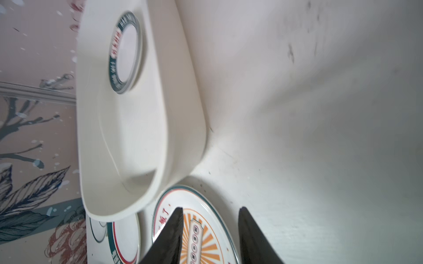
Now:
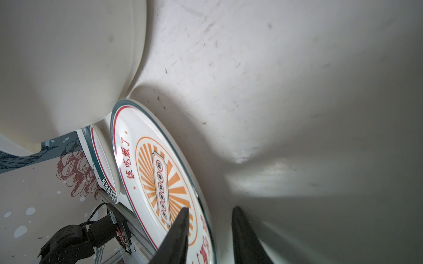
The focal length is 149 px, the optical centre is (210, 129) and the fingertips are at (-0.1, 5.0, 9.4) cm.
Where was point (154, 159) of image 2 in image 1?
[192, 225]
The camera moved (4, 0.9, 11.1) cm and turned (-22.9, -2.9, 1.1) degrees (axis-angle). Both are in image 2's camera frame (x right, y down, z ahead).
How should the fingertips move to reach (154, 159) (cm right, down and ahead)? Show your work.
Same point in image 1: (192, 225)
Lens distortion: small
Corrected for the turn = (192, 225) rotated by (22.9, 2.9, -1.1) degrees = (203, 155)
Shift in x = 203 - 154 = 49 px
Pixels from centre = 203 - 210 = -7 px
Depth = (focal length * move right - pixels from centre * move ahead) / shift = (149 * 4 - (-7) * 11.1) / 49 = (596 - (-77.7)) / 49 = 673.7 / 49 = 13.7 cm
Right of the camera ≈ -5.2 cm
Down from the camera ≈ 2.6 cm
Offset = (right, down, depth) - fingertips = (-5.2, 2.6, 13.7) - (-0.1, 5.0, 9.4) = (-5.1, -2.4, 4.3) cm
Would closing now pinch that exact spot? no
